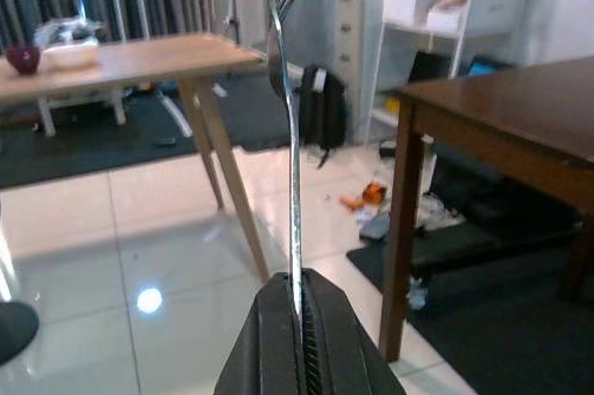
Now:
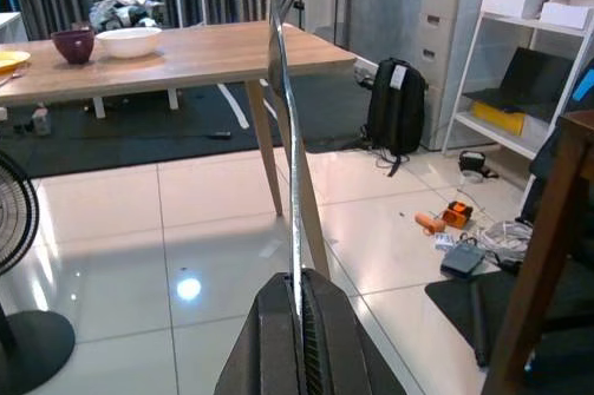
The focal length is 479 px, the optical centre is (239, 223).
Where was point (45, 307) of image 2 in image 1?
[9, 298]
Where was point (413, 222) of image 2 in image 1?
[338, 203]
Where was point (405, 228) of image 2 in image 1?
[330, 208]
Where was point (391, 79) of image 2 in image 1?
[314, 83]
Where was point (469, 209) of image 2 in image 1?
[383, 189]
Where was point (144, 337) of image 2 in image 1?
[102, 314]
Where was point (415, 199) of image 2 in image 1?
[339, 185]
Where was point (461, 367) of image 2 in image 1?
[372, 311]
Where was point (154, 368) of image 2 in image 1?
[111, 337]
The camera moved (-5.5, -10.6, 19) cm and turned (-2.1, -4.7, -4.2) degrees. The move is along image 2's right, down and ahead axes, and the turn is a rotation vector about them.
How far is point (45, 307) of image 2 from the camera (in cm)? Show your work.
Match in image 1: (9, 298)
Lens distortion: small
Corrected for the turn = (9, 298) rotated by (2.1, 4.7, 4.2) degrees = (52, 263)
Disparity in y = 263 - 307 = -44 px
Pixels from centre = 263 - 223 = 40 px
Depth = (focal length * move down - pixels from centre * move ahead) / disparity = (479 * (-10.6) - 40 * 19) / (-44) = (-5077.4 - 760) / (-44) = -5837.4 / (-44) = 132.7 cm
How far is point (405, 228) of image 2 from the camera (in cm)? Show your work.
Match in image 1: (330, 208)
Lens distortion: small
Corrected for the turn = (330, 208) rotated by (2.1, 4.7, 4.2) degrees = (373, 198)
Disparity in x = 373 - 405 = -32 px
Pixels from centre = 373 - 239 = 134 px
Depth = (focal length * move right - pixels from centre * move ahead) / disparity = (479 * (-5.5) - 134 * 19) / (-32) = (-2634.5 - 2546) / (-32) = -5180.5 / (-32) = 161.9 cm
